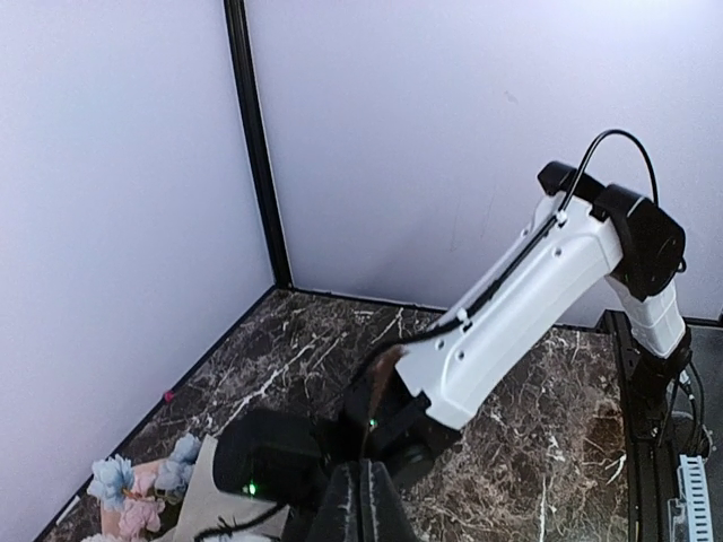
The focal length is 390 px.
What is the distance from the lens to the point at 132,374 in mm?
550

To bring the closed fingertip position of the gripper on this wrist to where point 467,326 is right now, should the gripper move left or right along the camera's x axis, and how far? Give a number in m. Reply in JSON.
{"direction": "right", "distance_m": 0.075}

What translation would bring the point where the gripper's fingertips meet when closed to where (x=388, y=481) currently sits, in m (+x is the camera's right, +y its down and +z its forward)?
(0.006, -0.006, -0.013)

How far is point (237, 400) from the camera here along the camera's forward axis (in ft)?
1.912

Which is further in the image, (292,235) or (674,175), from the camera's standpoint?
(292,235)

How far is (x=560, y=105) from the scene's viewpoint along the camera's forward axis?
0.521m

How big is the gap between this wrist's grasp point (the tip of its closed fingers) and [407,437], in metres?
0.160

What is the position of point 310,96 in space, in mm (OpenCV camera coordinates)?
(-80, -340, 695)

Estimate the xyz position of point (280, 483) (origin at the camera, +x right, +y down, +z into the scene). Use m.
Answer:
(-0.049, 0.145, 0.237)

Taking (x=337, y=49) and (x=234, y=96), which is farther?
(x=234, y=96)

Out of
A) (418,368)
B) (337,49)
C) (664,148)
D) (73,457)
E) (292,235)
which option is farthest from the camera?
(292,235)

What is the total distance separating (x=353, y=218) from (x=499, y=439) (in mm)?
511

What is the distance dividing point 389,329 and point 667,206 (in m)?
0.560

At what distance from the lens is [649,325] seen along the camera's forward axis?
12.37 inches

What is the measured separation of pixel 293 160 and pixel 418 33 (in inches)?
14.41

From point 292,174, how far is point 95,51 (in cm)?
47.4

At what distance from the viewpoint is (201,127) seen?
642 millimetres

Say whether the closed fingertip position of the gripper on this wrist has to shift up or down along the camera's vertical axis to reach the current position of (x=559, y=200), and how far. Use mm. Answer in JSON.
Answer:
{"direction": "up", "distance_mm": 107}

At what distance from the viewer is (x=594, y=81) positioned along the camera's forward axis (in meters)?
0.476

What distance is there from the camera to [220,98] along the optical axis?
26.54 inches

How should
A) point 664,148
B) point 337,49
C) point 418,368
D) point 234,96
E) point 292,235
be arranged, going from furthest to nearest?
point 292,235, point 234,96, point 337,49, point 664,148, point 418,368

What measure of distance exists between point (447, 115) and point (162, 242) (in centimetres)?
52.7

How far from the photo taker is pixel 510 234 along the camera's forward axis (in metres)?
0.669

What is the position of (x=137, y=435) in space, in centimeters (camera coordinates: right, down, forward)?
(-34.3, 26.0, 51.8)

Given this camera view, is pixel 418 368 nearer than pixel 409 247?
Yes

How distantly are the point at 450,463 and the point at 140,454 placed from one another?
45.0cm

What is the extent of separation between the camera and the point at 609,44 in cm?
43.5
